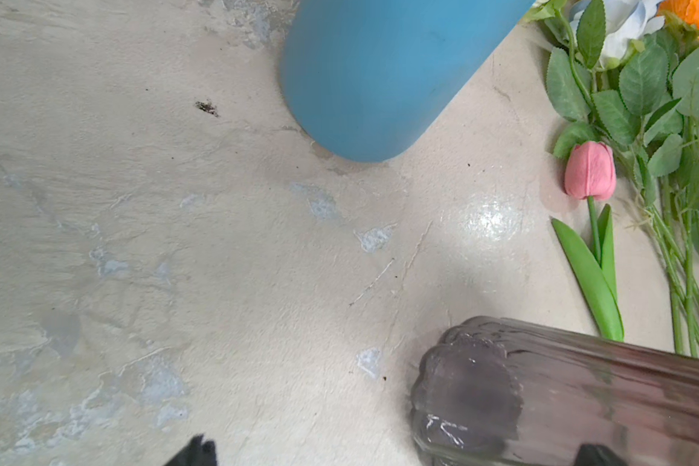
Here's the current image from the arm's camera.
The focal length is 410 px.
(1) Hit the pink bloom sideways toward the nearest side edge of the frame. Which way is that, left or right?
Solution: Right
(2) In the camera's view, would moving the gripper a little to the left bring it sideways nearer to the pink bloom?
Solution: No
